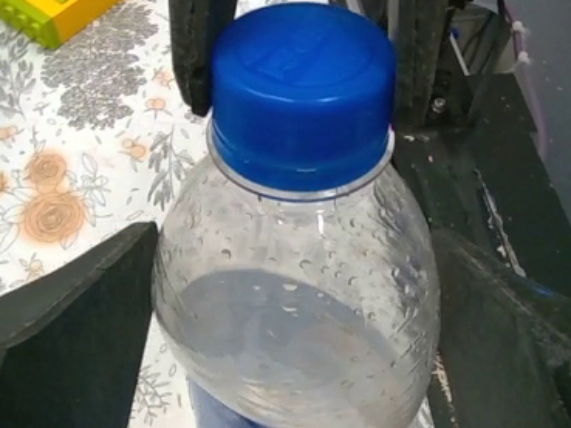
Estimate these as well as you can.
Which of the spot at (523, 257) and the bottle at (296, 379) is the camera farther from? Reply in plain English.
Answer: Probably the spot at (523, 257).
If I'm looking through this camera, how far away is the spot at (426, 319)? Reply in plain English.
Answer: It's roughly 0.129 m from the lens.
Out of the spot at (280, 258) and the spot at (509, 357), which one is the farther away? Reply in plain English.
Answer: I'd go with the spot at (280, 258).
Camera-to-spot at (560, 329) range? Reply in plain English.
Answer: It's about 0.085 m away.
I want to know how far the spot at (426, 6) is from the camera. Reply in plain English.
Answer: It's 0.086 m away.
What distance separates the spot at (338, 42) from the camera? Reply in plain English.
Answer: Looks like 0.091 m.
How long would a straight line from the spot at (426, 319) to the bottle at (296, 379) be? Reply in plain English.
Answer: I get 0.030 m.
